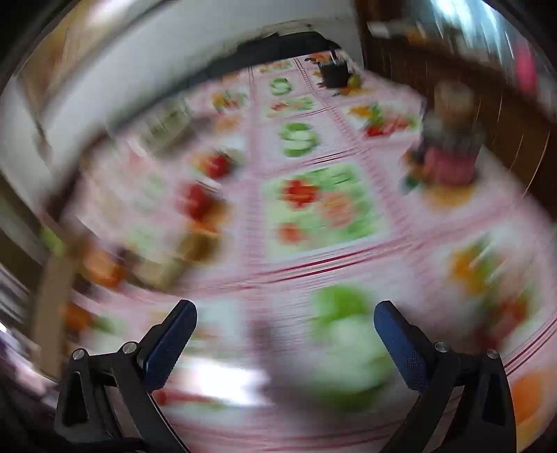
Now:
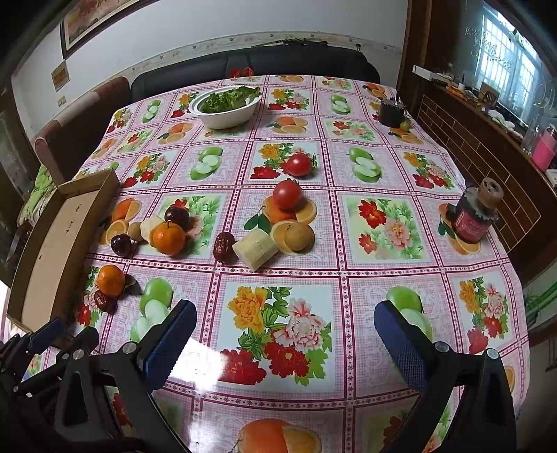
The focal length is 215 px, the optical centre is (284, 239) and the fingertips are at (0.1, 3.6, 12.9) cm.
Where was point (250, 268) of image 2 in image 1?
[161, 289]
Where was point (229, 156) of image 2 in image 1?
[167, 180]
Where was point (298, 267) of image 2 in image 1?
[207, 281]
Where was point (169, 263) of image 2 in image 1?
[114, 297]
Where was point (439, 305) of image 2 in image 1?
[408, 299]
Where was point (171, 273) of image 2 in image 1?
[114, 305]
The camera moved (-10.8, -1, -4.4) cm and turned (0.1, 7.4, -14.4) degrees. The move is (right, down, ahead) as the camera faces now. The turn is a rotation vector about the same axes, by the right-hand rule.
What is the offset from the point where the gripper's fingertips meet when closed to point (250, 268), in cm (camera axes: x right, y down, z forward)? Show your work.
In image 1: (161, 289)
Lens distortion: too large to triangulate
Estimated depth ≈ 19.8 cm
Right of the camera = (x - centre x) × depth / focal length = (250 - 284) × 19.8 / 215 = -3.1 cm
Down from the camera = (y - centre y) × depth / focal length = (268 - 239) × 19.8 / 215 = 2.7 cm
Offset = (right, down, depth) - fingertips = (-3.1, 2.7, 19.8) - (0.1, 3.6, 12.9) = (-3.2, -0.9, 6.9) cm
Is that point where the fingertips would close? no
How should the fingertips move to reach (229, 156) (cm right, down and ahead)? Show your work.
In image 1: (167, 180)
Lens distortion: too large to triangulate
Estimated depth ≈ 31.4 cm
Right of the camera ≈ -8.7 cm
Down from the camera ≈ -13.1 cm
Offset = (right, down, depth) - fingertips = (-8.7, -13.1, 31.4) - (0.1, 3.6, 12.9) = (-8.8, -16.7, 18.5) cm
Is that point where the fingertips would close? no
